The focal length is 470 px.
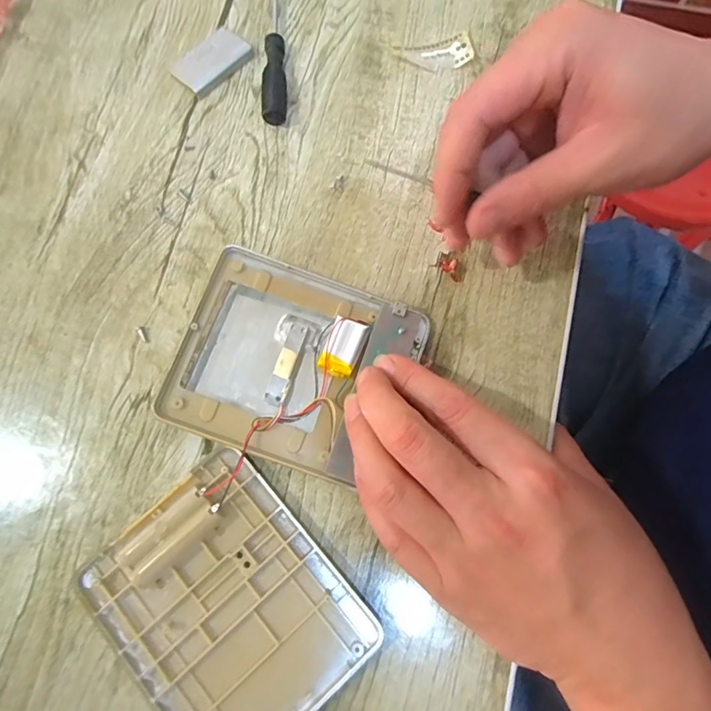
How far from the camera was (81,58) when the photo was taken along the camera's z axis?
31.8 centimetres

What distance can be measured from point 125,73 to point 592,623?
410mm

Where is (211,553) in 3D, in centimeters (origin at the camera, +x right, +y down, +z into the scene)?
(-7.4, 10.1, 23.9)

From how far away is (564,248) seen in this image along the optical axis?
0.920ft

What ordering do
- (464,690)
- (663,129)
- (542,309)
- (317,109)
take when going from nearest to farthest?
(663,129) → (464,690) → (542,309) → (317,109)

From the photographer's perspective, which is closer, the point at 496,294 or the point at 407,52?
the point at 496,294

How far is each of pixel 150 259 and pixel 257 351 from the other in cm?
9.0

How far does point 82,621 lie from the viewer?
0.776 feet

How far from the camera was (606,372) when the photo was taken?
38.6 cm

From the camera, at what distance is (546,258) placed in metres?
0.278

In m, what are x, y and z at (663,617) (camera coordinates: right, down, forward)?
(0.127, 0.108, 0.192)

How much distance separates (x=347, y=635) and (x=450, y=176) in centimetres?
22.4

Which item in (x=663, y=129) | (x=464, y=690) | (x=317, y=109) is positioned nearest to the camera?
(x=663, y=129)

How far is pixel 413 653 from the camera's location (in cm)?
22.9

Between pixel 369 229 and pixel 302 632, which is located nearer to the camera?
pixel 302 632

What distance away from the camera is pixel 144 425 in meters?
0.261

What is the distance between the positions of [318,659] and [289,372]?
14.2 centimetres

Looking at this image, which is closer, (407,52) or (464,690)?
(464,690)

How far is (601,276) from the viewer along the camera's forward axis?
1.251 ft

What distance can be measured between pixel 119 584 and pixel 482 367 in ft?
0.726

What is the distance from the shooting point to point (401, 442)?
19.9cm

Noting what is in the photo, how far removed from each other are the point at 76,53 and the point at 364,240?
242mm

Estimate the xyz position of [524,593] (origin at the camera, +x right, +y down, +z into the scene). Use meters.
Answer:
(0.070, 0.099, 0.194)
